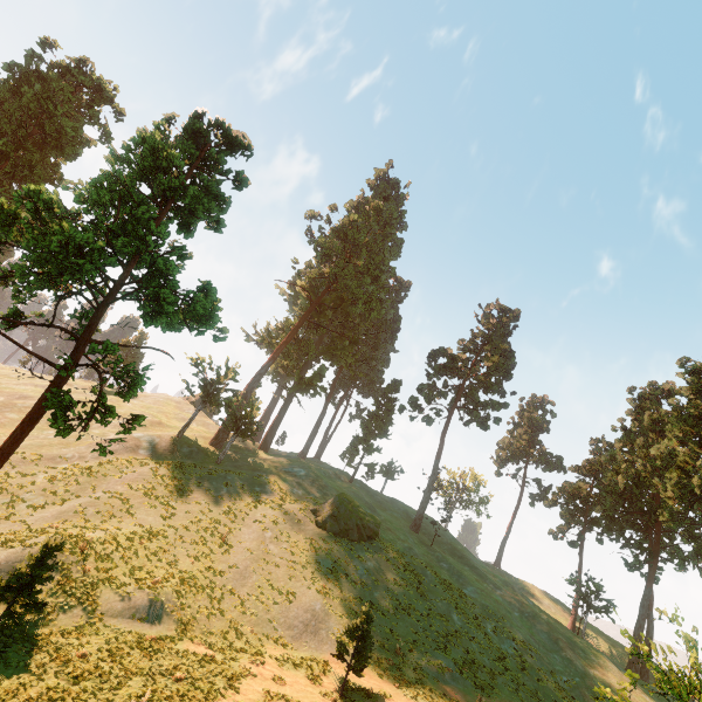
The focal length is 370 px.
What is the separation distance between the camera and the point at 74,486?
27302 mm

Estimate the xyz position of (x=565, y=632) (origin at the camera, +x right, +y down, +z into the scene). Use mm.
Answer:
(19537, 25629, 34197)

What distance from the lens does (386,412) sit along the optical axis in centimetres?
5442

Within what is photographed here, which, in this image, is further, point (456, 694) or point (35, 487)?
point (35, 487)

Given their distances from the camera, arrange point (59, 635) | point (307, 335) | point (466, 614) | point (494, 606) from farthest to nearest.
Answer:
1. point (307, 335)
2. point (494, 606)
3. point (466, 614)
4. point (59, 635)

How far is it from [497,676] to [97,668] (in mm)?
24062

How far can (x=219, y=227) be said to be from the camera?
1934 centimetres

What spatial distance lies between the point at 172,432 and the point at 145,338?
28609mm

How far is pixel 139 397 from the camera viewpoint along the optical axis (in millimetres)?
61454

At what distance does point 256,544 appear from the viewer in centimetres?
2662

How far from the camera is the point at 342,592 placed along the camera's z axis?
2581 centimetres

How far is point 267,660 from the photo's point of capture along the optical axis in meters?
18.3

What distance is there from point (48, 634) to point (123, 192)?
17.8 m

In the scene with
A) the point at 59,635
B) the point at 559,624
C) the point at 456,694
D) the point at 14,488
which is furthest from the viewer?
the point at 559,624

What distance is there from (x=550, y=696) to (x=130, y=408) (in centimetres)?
5063

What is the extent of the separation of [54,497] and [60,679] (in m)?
16.9

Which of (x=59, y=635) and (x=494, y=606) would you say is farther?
(x=494, y=606)

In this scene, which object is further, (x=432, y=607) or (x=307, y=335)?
(x=307, y=335)

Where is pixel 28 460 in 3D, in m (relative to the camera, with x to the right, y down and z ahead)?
(-24.76, 8.40, 28.87)

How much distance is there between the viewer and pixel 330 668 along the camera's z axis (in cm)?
1943

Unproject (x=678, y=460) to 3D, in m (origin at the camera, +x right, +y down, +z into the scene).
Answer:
(26.42, 8.85, 30.25)

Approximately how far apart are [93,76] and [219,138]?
23.9 metres

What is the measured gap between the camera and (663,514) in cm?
3190
